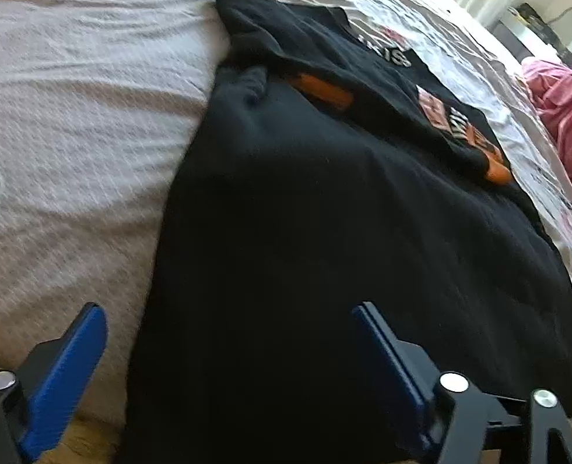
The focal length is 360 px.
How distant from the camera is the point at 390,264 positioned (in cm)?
18.8

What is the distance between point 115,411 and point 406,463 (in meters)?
0.161

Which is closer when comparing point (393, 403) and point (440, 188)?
point (393, 403)

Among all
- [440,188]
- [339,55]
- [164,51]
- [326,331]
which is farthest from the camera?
[339,55]

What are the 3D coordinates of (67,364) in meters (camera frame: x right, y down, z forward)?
(-0.054, 0.035, 0.075)

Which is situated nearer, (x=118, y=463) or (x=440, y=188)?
(x=118, y=463)

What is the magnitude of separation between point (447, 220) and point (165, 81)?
0.206 m

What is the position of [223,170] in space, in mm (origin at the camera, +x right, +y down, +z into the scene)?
(-24, -24, 139)

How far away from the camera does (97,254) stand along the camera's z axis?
12.8cm

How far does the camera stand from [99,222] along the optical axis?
0.432 feet

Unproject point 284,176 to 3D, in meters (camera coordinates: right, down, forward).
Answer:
(-0.001, -0.025, 0.159)

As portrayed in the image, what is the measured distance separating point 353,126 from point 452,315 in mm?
144

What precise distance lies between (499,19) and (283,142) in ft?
11.488

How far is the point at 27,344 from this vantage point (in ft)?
0.355

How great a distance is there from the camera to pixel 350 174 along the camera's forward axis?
0.192m

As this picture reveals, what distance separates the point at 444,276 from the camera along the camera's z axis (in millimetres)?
208

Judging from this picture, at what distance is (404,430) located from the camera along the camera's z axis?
0.076m

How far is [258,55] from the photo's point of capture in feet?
0.747

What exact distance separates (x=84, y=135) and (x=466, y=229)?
252 mm

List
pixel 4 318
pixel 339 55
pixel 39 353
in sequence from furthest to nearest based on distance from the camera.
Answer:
pixel 339 55 > pixel 4 318 > pixel 39 353

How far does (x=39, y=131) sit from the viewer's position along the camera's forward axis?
136 millimetres

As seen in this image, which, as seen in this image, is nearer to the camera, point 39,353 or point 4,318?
point 39,353

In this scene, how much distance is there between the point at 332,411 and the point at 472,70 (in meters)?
0.783
